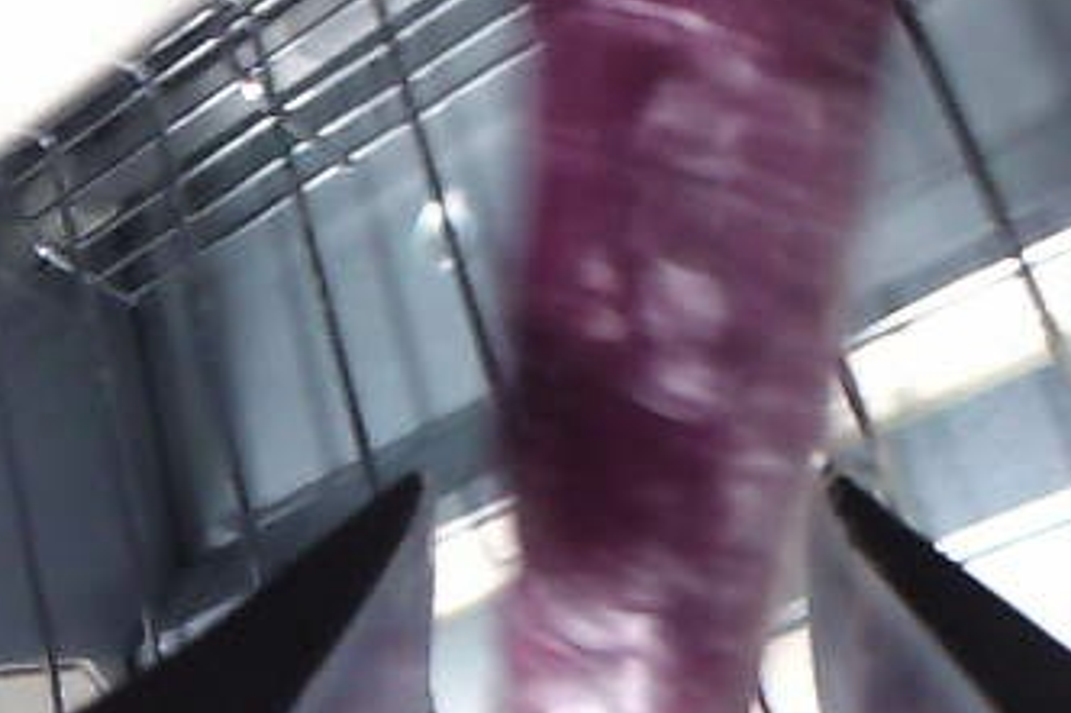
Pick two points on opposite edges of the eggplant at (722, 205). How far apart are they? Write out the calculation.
Actual size ≈ 3.2 cm
Edges: (527, 197), (855, 212)
Size in pixels = sqrt((855 - 527)^2 + (212 - 197)^2) = 328 px
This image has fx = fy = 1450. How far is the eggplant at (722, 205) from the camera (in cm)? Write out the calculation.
Distance from the camera = focal length * actual size / size in pixels = 1450 * 3.2 / 328 = 14.1 cm
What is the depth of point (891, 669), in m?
0.105
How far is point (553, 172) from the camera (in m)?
0.139
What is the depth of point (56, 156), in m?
0.300
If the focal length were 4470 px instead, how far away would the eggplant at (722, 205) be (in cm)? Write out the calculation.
Distance from the camera = focal length * actual size / size in pixels = 4470 * 3.2 / 328 = 43.6 cm
